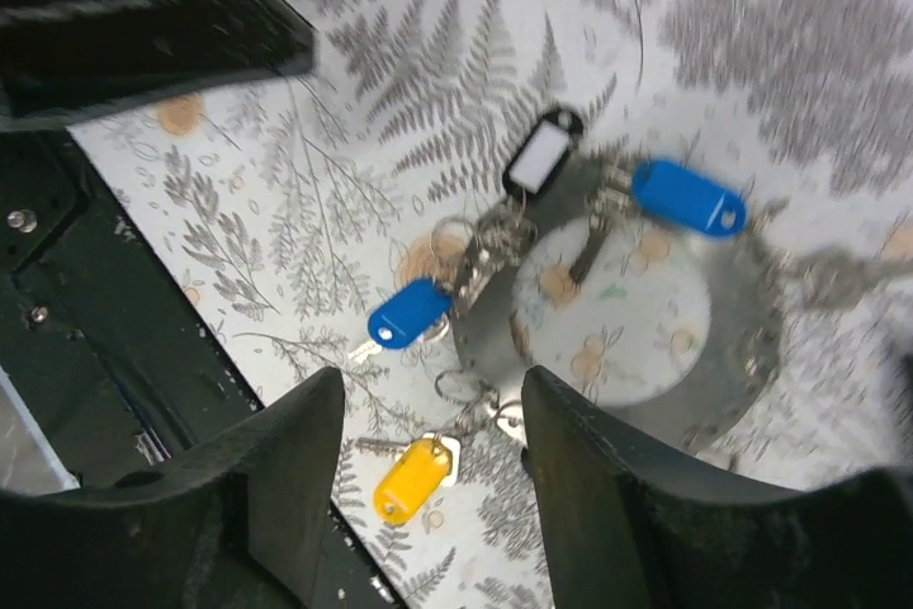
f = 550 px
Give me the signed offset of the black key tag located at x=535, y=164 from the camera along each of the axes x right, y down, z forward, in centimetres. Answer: (4.6, -6.7, 24.9)
